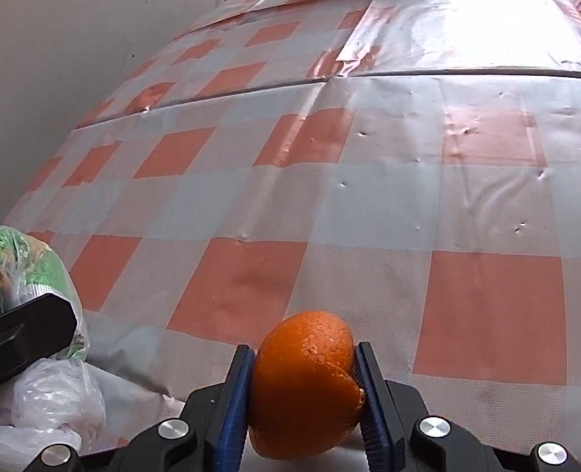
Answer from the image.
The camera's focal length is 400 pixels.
3D distance between point column 265, row 184 and the plastic bag at column 4, row 278: 5.9 inches
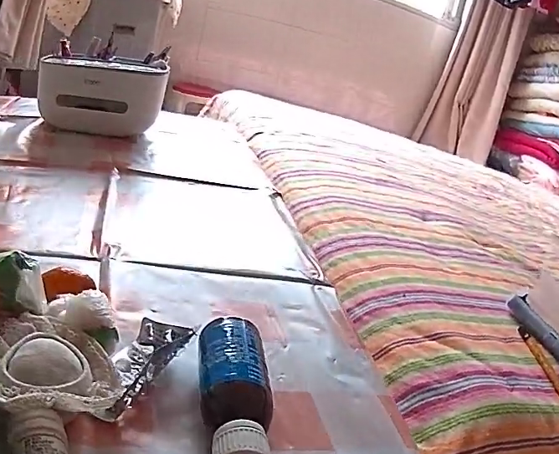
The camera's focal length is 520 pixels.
3D distance between point column 185, row 126 and the blue pencil case at column 558, row 344: 28.8 inches
